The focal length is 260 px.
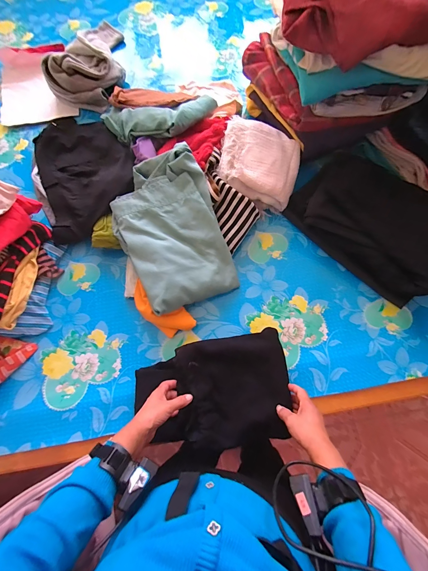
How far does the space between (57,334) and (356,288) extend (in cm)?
77.0

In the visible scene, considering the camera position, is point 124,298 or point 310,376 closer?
point 310,376

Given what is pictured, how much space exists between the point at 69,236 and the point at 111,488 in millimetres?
595

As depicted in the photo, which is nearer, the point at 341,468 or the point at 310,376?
the point at 341,468

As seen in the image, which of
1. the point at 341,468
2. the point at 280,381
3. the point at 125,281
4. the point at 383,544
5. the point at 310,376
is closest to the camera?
the point at 383,544

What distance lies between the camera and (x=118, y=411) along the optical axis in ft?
1.96

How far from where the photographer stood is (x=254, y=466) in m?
0.50

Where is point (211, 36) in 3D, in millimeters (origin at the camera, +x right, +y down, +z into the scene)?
(-8, -888, 938)

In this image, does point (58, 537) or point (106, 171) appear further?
point (106, 171)

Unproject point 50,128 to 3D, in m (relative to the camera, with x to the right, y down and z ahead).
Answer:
(-0.501, -0.480, 0.804)

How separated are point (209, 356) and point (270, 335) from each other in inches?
5.60

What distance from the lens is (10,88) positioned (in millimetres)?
858

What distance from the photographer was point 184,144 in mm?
643

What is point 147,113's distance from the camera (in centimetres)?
67.9

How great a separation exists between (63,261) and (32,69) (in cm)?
67.8

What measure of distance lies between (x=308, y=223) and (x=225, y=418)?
0.48m

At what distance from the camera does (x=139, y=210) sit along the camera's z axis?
637mm

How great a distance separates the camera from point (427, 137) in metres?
0.68

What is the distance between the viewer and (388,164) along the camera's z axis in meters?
0.74

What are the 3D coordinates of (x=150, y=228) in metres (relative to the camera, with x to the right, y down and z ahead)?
(-0.151, -0.137, 0.631)

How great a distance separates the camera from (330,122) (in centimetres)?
64.0

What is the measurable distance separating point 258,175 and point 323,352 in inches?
18.11

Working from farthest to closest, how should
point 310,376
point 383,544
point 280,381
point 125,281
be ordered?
point 125,281, point 310,376, point 280,381, point 383,544
